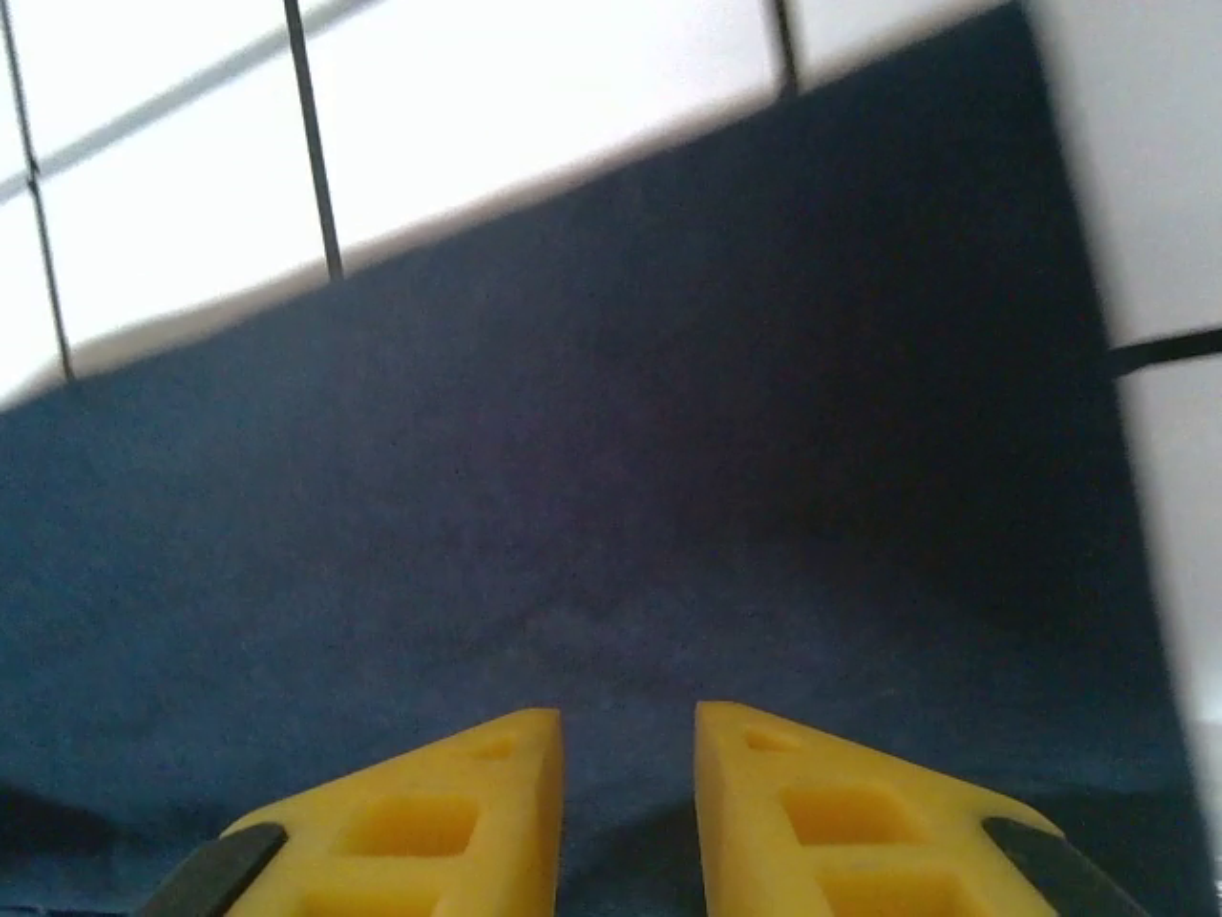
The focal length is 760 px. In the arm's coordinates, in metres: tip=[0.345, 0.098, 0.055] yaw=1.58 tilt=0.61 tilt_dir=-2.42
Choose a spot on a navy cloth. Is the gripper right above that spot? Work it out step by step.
Navy cloth: at (739, 421)
Going straight down, the gripper lands at: (726, 659)
Gap right in the picture ≈ 0.004 m
Gap up in the picture ≈ 0.041 m
Picture right, in the arm's axes = (cos(yaw), sin(yaw)) = (cos(1.58), sin(1.58)) = (-0.009, 1.000)
Picture up, in the arm's axes = (-sin(yaw), cos(yaw)) = (-1.000, -0.009)
Move = gap right × picture right + gap up × picture up = 0.004 × (-0.009, 1.000) + 0.041 × (-1.000, -0.009) = (-0.041, 0.004) m
Goal = tip + move = (0.345, 0.098) + (-0.041, 0.004) = (0.304, 0.102) m
Length of the move = √((-0.041)² + 0.004²) = 0.041 m
Lined up (within 0.02 m)? 0.041 ≥ 0.02, so no
